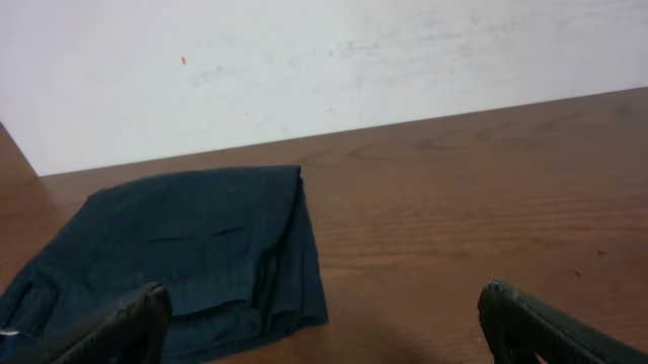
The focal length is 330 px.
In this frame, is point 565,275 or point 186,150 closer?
point 565,275

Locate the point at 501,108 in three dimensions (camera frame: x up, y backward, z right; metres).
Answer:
(0.138, -0.605, 0.323)

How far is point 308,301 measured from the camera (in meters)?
0.286

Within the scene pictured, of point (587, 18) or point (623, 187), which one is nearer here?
point (623, 187)

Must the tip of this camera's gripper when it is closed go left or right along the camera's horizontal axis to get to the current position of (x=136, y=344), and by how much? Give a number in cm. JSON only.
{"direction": "left", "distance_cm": 4.7}

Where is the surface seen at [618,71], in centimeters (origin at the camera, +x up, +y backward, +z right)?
(19.7, -57.3, 51.3)

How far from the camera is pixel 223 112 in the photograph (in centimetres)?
58.5

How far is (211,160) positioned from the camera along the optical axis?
0.590 metres

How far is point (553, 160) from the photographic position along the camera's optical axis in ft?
1.454

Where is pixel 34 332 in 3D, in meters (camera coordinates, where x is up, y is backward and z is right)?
(-0.112, -0.245, -0.220)

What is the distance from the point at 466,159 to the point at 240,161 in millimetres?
364

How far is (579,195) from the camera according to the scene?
0.375 m

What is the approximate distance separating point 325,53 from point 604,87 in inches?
20.02

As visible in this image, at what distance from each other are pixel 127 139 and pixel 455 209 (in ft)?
1.893

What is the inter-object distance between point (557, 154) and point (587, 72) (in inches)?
9.42

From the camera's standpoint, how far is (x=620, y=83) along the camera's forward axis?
0.585 meters

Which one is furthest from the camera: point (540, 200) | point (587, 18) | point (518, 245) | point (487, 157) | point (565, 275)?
point (587, 18)

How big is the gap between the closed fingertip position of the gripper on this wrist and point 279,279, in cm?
21.1

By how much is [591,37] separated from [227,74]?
61.3 centimetres

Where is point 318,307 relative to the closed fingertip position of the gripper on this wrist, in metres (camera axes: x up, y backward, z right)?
(-0.075, -0.190, -0.007)

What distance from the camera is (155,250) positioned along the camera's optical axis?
0.314m

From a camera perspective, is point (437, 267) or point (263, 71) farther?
point (263, 71)

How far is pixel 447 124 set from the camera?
0.582m

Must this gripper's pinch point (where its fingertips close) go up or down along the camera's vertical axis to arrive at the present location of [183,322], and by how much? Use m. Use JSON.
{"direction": "down", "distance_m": 0.074}

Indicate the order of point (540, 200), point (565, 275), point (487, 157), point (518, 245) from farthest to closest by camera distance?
point (487, 157)
point (540, 200)
point (518, 245)
point (565, 275)

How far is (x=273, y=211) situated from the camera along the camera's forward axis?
0.353 m

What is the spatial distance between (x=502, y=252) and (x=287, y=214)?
220 mm
